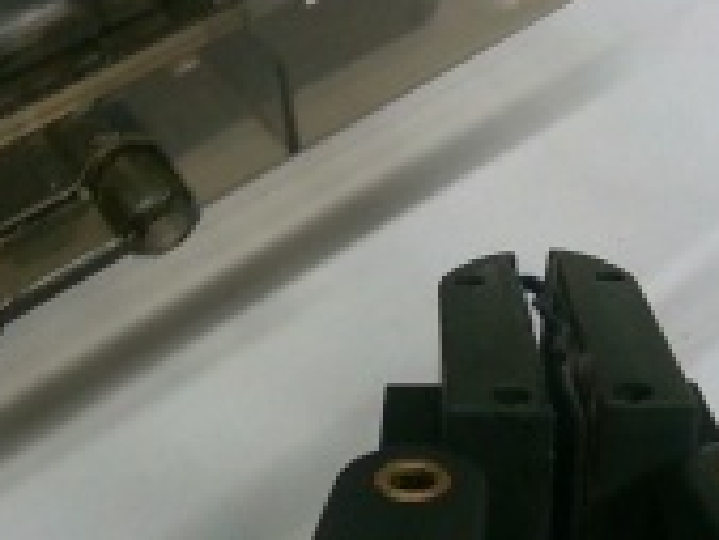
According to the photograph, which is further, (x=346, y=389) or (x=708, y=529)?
(x=346, y=389)

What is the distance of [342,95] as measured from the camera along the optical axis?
129mm

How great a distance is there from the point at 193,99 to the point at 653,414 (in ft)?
0.215

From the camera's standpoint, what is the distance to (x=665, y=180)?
0.683 feet

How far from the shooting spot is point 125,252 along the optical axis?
0.110 meters

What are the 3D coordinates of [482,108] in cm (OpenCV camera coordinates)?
(3.1, -3.9, 22.6)

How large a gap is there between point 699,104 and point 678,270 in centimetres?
5.1

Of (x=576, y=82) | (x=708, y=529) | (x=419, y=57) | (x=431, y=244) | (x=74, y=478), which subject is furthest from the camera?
(x=576, y=82)

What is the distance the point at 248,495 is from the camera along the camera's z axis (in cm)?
17.5

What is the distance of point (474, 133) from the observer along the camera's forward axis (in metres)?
0.222

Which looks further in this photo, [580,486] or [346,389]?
[346,389]

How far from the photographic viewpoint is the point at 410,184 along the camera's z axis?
21.4 cm

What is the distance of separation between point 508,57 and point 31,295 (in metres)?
0.159

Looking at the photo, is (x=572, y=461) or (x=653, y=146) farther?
(x=653, y=146)

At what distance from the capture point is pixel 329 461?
0.581ft

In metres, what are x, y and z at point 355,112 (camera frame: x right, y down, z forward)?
(0.000, -0.022, 0.134)

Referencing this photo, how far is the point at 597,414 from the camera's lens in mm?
77

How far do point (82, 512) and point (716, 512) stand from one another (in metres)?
0.137

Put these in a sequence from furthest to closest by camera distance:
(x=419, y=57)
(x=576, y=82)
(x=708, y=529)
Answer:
(x=576, y=82) > (x=419, y=57) > (x=708, y=529)

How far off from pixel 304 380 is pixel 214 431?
2.0 centimetres

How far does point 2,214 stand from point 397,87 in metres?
0.057

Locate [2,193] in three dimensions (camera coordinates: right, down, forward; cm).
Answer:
(-3.9, -0.8, 10.5)

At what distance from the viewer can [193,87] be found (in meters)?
0.110
